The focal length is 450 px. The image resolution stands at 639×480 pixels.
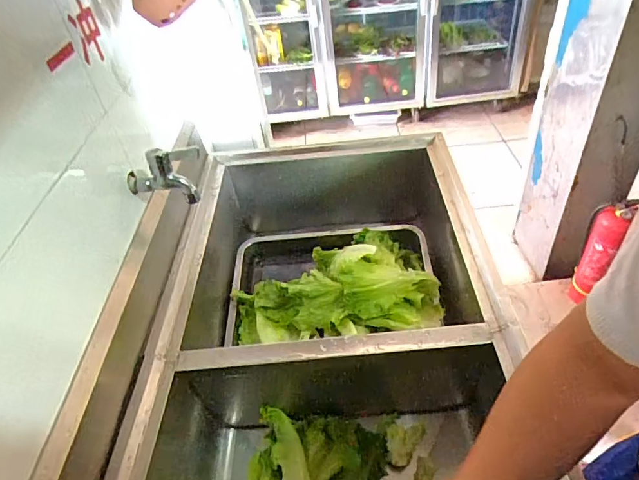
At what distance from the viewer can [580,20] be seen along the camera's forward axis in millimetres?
1501

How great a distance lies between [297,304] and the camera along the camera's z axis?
798mm

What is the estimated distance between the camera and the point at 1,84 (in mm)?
596

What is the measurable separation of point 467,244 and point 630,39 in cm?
96.3

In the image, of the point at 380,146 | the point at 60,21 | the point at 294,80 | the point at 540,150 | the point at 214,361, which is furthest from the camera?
the point at 294,80

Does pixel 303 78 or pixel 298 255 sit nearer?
pixel 298 255

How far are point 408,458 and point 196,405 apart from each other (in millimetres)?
323

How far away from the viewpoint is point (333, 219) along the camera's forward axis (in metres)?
1.06

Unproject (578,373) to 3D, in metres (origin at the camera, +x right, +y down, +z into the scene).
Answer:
(0.228, 0.118, 0.380)

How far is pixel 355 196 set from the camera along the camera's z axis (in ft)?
3.36

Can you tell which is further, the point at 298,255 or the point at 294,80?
the point at 294,80

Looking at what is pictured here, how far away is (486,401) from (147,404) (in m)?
0.50

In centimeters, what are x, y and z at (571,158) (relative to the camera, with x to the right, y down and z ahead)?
(87.3, -28.2, 149.5)

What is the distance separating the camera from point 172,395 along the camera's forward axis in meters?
0.66

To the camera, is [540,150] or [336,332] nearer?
[336,332]

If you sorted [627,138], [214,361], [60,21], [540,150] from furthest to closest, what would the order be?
[540,150]
[627,138]
[214,361]
[60,21]

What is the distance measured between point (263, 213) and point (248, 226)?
0.154 feet

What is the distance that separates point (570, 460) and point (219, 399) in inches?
19.33

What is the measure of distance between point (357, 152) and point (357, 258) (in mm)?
267

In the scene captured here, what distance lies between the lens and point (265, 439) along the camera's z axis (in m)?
0.69

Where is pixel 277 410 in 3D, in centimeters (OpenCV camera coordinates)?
(-6.2, 26.1, 69.1)

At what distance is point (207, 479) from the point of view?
2.264ft

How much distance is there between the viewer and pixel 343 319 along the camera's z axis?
0.76m
